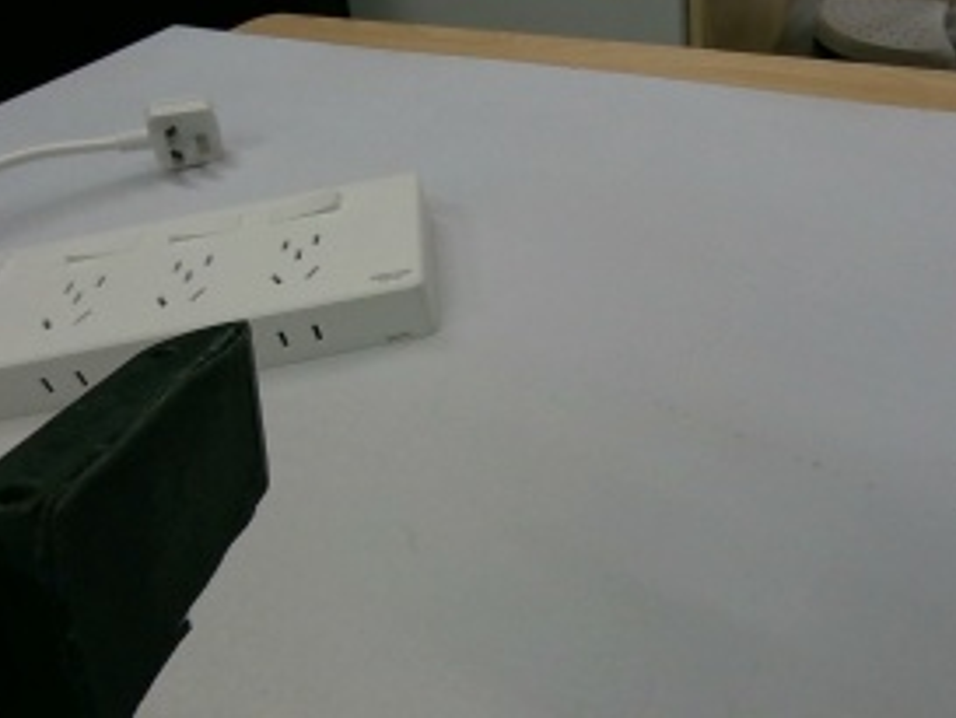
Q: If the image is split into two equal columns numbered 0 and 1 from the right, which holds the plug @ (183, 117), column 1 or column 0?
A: column 1
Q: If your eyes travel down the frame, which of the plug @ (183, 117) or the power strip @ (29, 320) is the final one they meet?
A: the power strip
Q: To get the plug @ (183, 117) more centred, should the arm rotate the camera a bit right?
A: no
